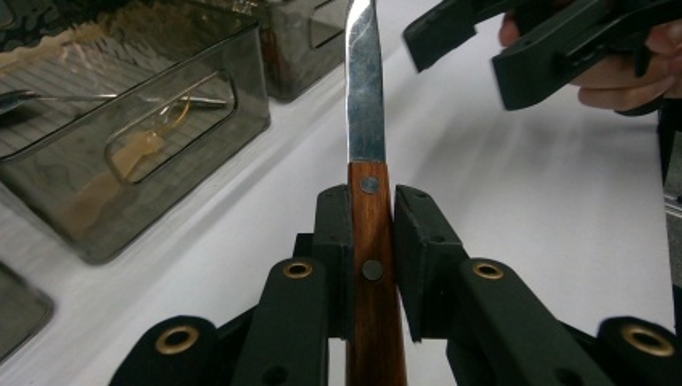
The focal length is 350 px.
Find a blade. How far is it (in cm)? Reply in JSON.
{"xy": [362, 81], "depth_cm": 12.3}
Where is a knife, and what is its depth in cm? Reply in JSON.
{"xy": [375, 354], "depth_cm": 7.9}
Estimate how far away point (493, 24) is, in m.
0.40
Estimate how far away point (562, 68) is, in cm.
12.1
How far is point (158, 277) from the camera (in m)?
0.18
